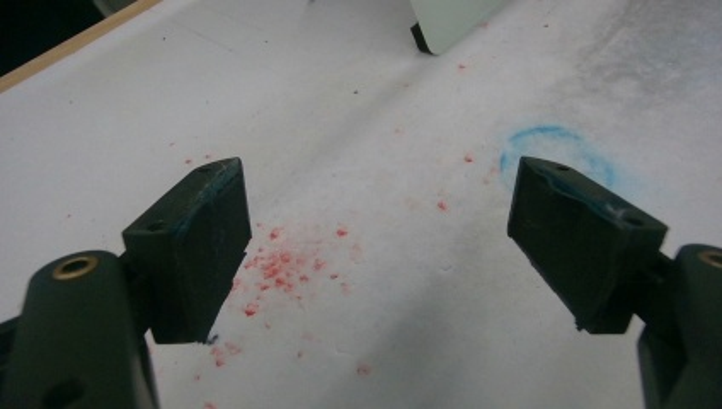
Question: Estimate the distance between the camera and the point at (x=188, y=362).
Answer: 148mm

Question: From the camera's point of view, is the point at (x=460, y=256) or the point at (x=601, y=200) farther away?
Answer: the point at (x=460, y=256)

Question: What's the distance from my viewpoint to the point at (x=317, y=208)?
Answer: 180mm

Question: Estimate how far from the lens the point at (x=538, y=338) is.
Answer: 128mm

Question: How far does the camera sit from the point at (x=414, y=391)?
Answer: 126mm

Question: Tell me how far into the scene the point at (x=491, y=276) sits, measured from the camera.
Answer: 144mm

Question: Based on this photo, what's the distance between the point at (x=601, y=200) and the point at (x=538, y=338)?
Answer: 68mm

